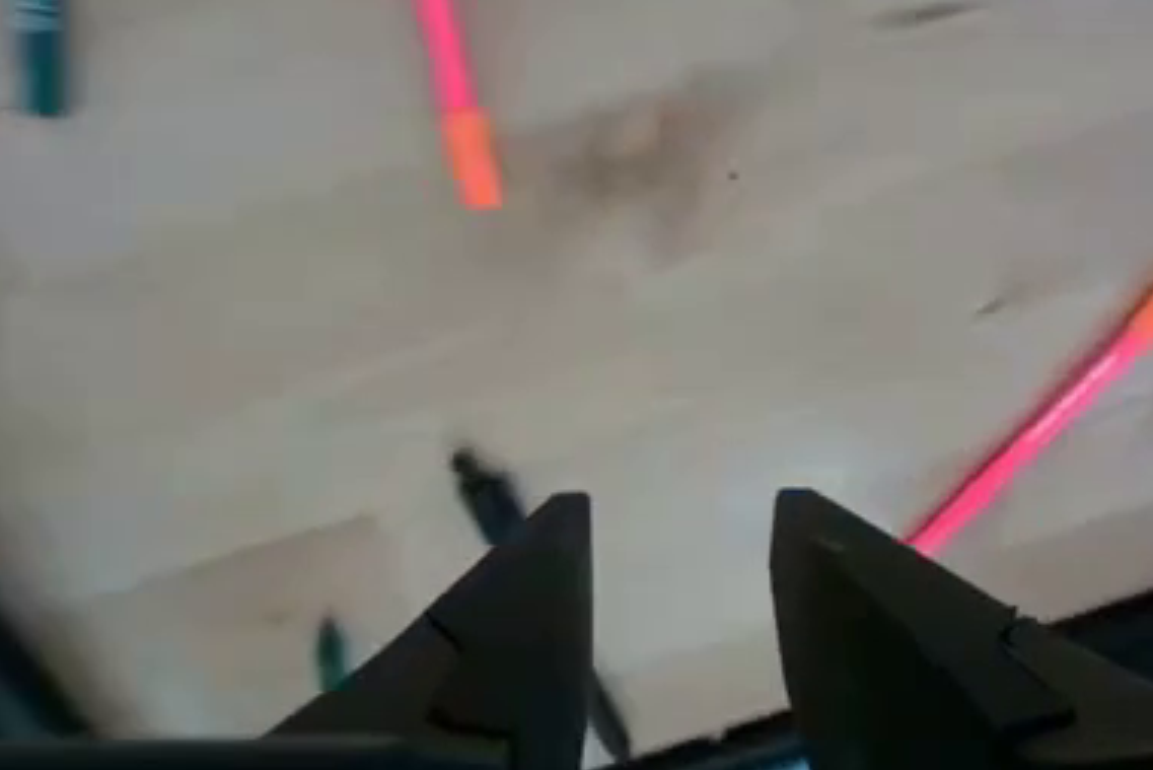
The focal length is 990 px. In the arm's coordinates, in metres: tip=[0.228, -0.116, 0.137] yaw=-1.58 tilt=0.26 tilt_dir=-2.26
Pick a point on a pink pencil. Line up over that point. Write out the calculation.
Pink pencil: at (457, 105)
Where the gripper would land: (499, 150)
Gap right in the picture: about -0.010 m
Gap up in the picture: about 0.012 m
Picture right, in the arm's axes = (cos(yaw), sin(yaw)) = (cos(-1.58), sin(-1.58)) = (-0.009, -1.000)
Picture up, in the arm's axes = (-sin(yaw), cos(yaw)) = (1.000, -0.009)
Move = gap right * picture right + gap up * picture up = -0.010 * (-0.009, -1.000) + 0.012 * (1.000, -0.009) = (0.012, 0.010) m
New position = tip + move = (0.228, -0.116) + (0.012, 0.010) = (0.240, -0.106) m
Length of the move = sqrt(0.012^2 + 0.010^2) = 0.016 m
Lined up before the move (within 0.02 m)? 0.016 < 0.02, so yes
